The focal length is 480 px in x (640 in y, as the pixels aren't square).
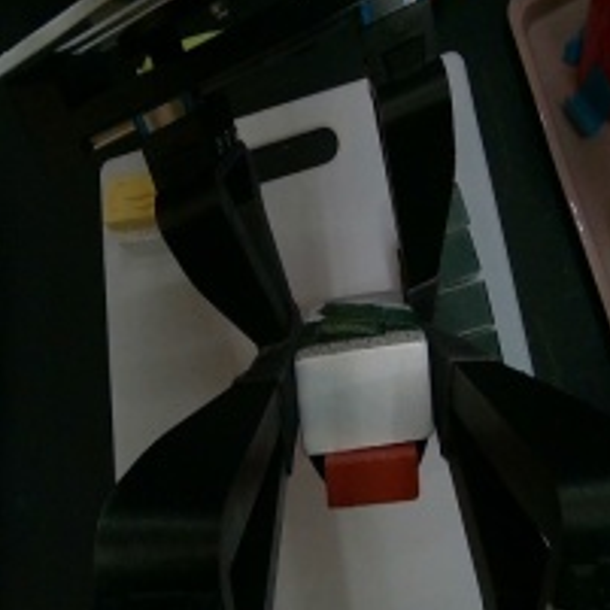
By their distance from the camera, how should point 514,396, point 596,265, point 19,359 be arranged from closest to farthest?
point 514,396
point 596,265
point 19,359

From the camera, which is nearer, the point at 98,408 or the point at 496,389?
the point at 496,389

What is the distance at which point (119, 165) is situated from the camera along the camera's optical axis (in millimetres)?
363

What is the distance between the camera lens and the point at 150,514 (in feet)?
0.241

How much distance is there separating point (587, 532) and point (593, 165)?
0.283m

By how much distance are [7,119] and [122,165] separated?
111 millimetres

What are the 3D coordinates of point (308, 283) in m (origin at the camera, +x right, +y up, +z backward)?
(0.003, 0.011, -0.318)

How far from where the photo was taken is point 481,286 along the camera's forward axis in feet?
0.847

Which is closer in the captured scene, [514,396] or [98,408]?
[514,396]

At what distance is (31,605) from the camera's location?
31.4cm

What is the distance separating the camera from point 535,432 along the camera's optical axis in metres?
0.082

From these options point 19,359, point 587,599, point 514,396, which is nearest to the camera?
point 587,599

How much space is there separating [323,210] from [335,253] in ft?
0.081

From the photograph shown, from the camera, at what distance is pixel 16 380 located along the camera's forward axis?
346 mm

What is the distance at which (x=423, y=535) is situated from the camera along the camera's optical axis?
0.910 ft

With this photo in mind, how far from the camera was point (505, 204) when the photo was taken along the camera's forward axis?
0.302m

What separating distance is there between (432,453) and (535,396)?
20.0 centimetres

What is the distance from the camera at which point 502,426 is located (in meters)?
0.088

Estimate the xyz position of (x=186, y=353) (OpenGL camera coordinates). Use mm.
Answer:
(-78, -24, -325)

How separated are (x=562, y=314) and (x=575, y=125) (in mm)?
95

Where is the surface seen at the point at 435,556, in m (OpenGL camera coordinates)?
(0.076, -0.110, -0.274)

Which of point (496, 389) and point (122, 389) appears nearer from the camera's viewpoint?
point (496, 389)

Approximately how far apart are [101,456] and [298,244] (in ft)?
0.549
